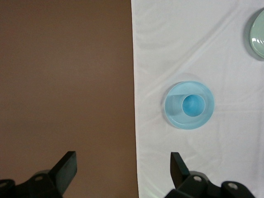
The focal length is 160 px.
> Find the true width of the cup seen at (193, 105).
0.079 m
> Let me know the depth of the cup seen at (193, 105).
0.591 m
